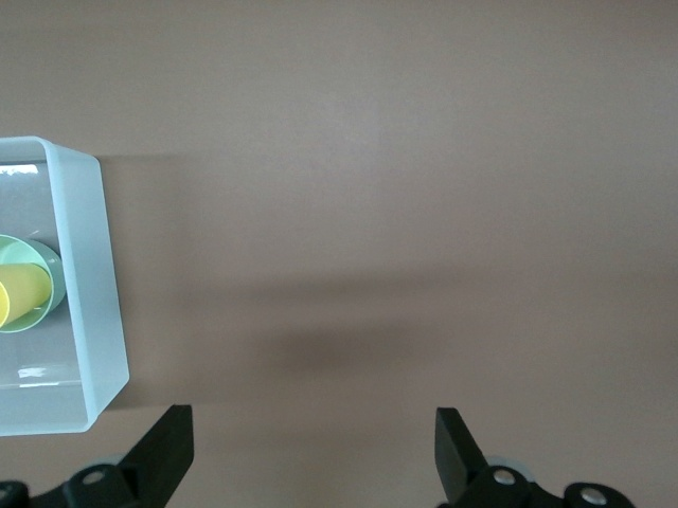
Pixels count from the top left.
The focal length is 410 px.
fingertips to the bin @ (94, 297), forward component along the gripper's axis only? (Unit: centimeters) 31.8 centimeters.
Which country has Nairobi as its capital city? Kenya
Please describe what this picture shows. A translucent pale-blue container holding a green cup and a yellow cup rests on a plain beige surface, with two black gripper fingers visible at the bottom edge.
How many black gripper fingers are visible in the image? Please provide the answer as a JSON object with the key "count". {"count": 2}
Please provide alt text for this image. A robotic gripper is positioned above a beige surface beside a pale container with colourful cups inside.
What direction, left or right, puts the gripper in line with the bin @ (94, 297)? left
